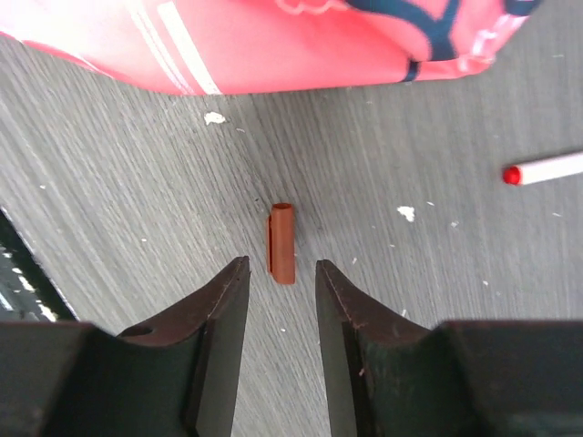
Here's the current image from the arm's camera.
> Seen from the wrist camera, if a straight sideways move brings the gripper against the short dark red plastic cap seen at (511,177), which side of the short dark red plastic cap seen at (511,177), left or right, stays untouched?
Right
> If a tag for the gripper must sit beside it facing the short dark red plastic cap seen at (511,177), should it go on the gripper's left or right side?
Right
